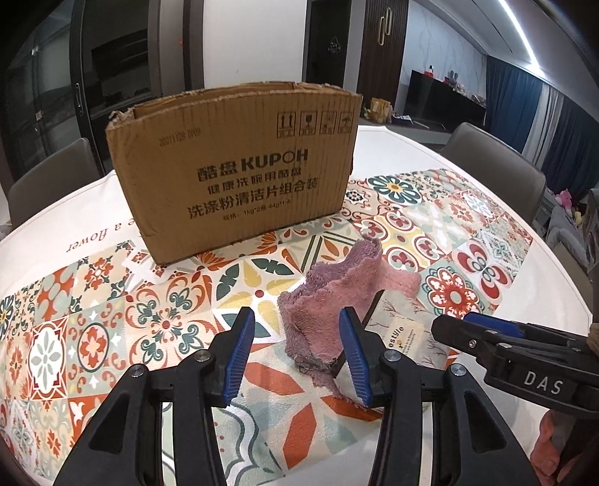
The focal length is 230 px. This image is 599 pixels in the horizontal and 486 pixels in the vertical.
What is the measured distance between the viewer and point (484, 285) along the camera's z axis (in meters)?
0.219

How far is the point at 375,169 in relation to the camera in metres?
0.403

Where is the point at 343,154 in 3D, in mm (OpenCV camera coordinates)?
(49, -106, 225)

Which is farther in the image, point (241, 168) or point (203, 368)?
point (241, 168)

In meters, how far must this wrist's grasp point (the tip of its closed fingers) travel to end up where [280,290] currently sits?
0.078

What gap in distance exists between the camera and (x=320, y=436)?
0.122 metres

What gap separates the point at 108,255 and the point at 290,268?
23.5 centimetres

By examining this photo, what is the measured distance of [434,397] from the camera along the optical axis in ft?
0.202

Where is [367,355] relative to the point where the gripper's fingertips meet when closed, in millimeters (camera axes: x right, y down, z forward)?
(28, 5, -50)

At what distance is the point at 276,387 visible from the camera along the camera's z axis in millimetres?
147

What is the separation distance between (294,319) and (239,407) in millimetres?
79

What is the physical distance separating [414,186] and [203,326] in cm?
39.9

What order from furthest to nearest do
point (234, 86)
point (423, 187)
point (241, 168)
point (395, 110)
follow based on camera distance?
point (395, 110) → point (423, 187) → point (234, 86) → point (241, 168)

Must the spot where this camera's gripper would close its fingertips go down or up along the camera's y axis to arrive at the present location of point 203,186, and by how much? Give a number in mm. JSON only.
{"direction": "up", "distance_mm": 93}

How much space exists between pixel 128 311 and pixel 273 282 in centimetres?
15.0

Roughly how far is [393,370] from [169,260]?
22.1 cm

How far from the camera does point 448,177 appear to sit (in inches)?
16.83

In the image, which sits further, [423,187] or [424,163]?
[424,163]

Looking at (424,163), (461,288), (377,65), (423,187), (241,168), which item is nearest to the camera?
(241,168)

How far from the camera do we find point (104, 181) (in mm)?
363

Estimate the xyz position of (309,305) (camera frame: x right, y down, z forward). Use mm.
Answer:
(9, 37, 164)

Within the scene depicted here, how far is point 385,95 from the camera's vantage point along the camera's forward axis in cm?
218.7

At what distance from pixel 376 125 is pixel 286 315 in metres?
2.444

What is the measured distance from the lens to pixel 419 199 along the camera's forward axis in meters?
0.339

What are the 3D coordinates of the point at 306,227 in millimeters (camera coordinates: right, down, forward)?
(11, -32, 270)

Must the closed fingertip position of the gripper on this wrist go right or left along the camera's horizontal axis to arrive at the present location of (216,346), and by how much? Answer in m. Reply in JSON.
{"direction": "left", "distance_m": 0.033}
